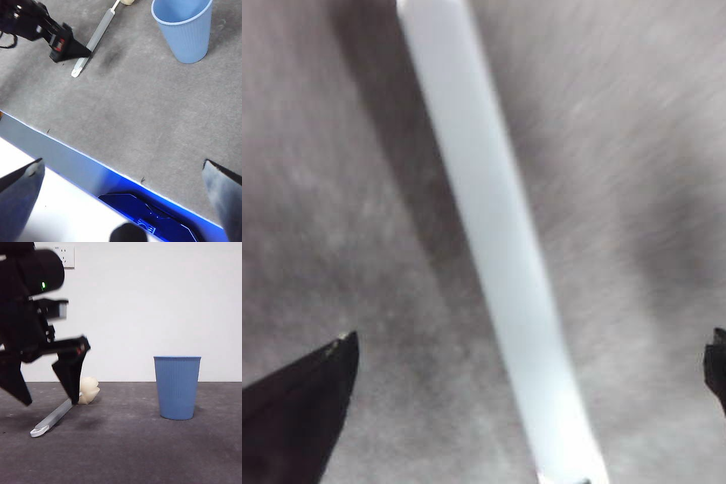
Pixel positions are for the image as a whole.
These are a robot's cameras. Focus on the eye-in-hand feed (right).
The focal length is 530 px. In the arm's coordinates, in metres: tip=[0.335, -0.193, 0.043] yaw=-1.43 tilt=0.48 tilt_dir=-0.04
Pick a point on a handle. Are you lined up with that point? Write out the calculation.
Handle: at (497, 253)
Where the gripper would land: (526, 340)
Offset right in the image ≈ -0.008 m
Offset up in the image ≈ 0.026 m
Image right, in the arm's axes = (cos(yaw), sin(yaw)) = (cos(-1.43), sin(-1.43)) = (0.140, -0.990)
Image up, in the arm's axes = (-sin(yaw), cos(yaw)) = (0.990, 0.140)
Move = offset right * image right + offset up * image up = -0.008 * (0.140, -0.990) + 0.026 * (0.990, 0.140) = (0.025, 0.012) m
Goal = tip + move = (0.335, -0.193) + (0.025, 0.012) = (0.360, -0.181) m
Length of the move = sqrt(0.025^2 + 0.012^2) = 0.028 m
Lined up (within 0.02 m)? 0.028 >= 0.02, so no
